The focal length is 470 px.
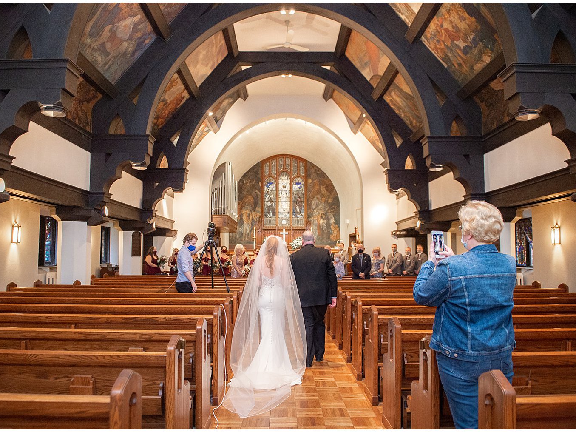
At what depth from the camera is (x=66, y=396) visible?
177 centimetres

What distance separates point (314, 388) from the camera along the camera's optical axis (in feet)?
16.9

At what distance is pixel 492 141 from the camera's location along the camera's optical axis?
366 inches

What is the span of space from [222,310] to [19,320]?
190cm

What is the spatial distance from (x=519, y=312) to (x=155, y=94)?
724cm

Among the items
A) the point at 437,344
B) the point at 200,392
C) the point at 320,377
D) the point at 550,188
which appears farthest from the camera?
the point at 550,188

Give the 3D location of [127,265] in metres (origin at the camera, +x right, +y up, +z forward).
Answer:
(-4.40, -1.36, 12.80)

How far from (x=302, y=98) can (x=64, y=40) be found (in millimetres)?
11892

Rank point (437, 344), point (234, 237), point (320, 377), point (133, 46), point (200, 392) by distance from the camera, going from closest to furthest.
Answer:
point (437, 344) < point (200, 392) < point (320, 377) < point (133, 46) < point (234, 237)

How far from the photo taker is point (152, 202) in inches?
494

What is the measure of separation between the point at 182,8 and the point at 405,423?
847 centimetres

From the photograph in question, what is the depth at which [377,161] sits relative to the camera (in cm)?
1689

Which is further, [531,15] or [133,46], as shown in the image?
[133,46]

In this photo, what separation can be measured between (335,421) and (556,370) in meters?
1.99

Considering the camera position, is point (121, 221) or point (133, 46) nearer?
point (133, 46)

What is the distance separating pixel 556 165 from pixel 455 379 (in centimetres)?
618

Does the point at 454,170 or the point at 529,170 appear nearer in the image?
the point at 529,170

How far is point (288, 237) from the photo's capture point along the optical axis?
27.2 metres

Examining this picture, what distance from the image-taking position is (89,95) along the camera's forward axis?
9.31m

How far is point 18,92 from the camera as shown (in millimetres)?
5866

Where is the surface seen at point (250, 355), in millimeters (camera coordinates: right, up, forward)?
(-408, -1517, 5096)

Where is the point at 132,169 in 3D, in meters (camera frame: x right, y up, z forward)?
(-3.92, 1.16, 11.79)

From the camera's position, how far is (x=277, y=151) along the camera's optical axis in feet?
85.4
